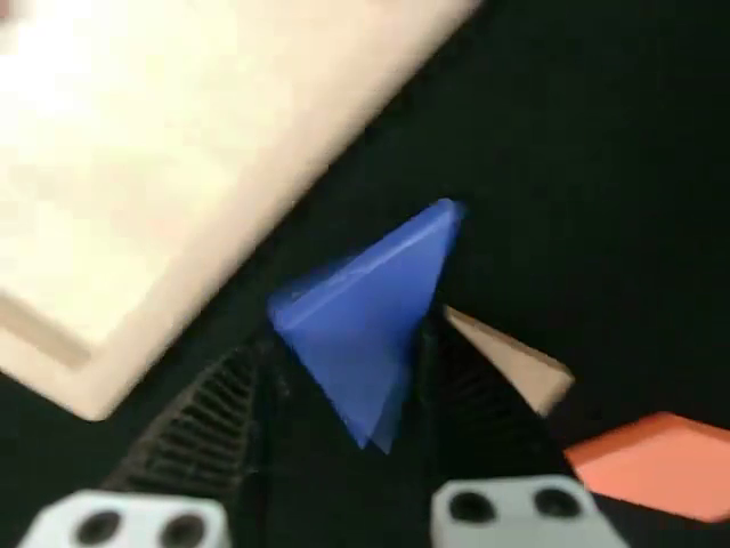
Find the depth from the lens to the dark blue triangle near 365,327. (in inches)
4.5 inches.
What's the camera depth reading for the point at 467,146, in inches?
4.2 inches.
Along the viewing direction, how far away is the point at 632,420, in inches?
5.3 inches.
